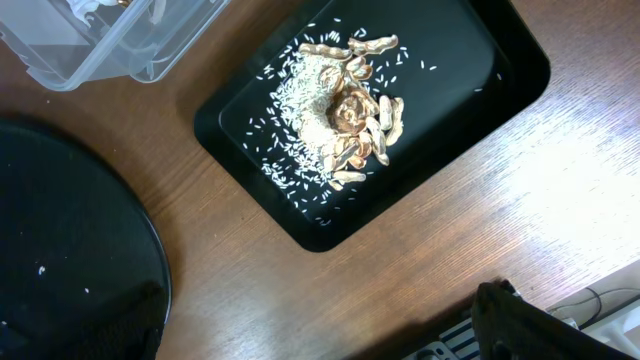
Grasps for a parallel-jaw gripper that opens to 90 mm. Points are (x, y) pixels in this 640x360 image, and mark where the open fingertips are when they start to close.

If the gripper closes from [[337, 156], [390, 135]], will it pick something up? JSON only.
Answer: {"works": false, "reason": "misses"}

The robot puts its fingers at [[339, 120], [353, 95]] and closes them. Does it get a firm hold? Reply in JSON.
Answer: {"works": false, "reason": "too_narrow"}

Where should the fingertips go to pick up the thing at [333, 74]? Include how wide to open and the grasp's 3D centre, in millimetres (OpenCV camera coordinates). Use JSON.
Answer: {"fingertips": [[327, 138], [365, 75]], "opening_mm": 69, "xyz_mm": [28, -67, 307]}

